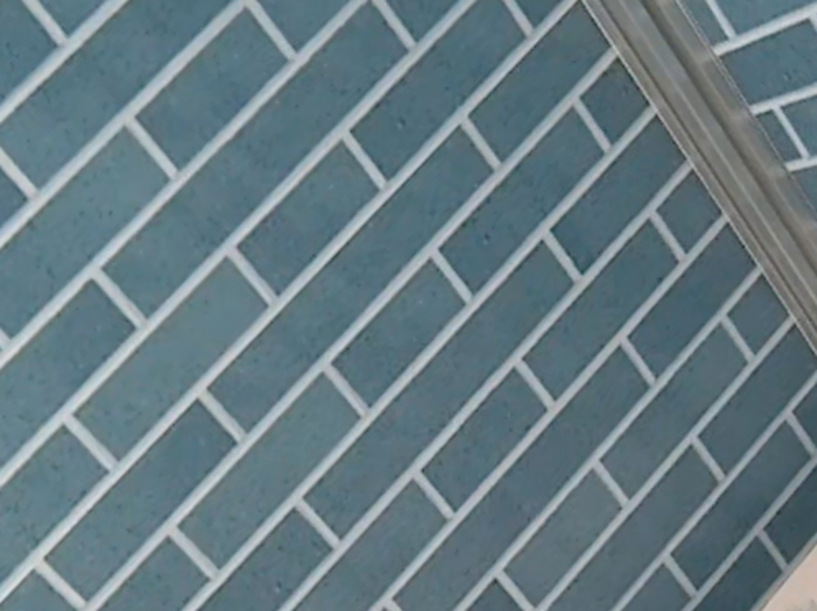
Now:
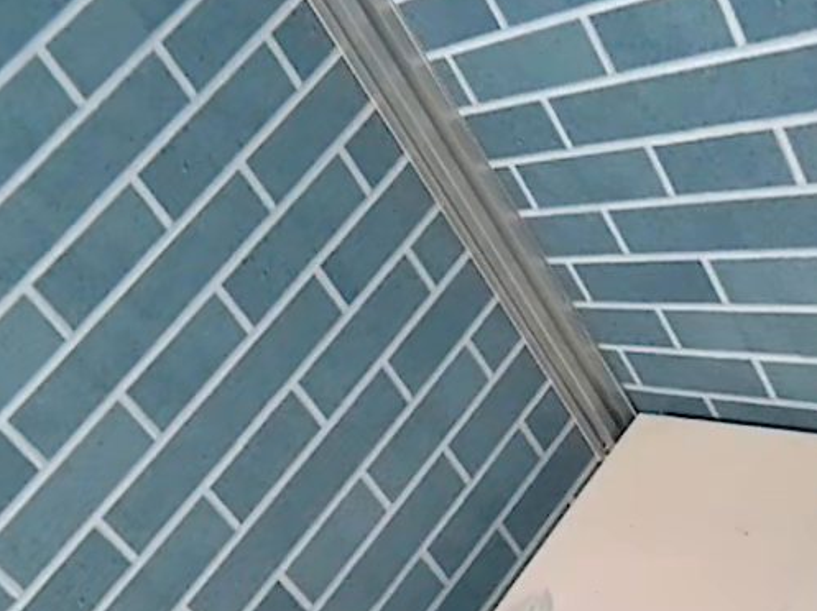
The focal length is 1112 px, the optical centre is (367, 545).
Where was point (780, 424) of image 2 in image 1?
out of view
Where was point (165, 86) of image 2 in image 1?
[382, 36]
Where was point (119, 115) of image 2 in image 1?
[332, 68]
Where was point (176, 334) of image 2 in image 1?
[386, 302]
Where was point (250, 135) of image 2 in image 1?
[474, 87]
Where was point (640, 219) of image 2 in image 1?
out of view
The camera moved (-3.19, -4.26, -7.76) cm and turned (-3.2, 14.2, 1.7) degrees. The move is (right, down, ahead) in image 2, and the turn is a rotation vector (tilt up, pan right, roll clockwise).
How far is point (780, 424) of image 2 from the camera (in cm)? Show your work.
In image 1: out of view, so can't triangulate
Depth by eye ~ 78.1 cm
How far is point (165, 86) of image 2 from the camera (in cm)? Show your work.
In image 1: (382, 36)
Lens distortion: small, but non-square pixels can throw off triangulation
Depth by eye ~ 67.8 cm
